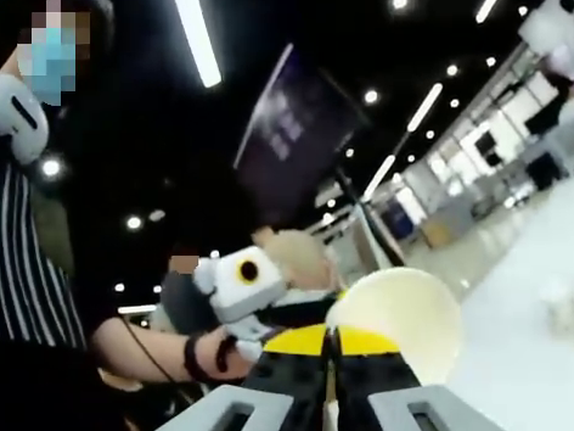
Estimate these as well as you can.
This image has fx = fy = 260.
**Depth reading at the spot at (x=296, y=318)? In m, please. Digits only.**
0.27

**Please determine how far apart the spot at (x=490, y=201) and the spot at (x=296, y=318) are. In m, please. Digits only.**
5.92

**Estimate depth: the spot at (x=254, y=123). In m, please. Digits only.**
0.88

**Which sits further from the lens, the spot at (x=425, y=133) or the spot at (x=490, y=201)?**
spot at (x=425, y=133)

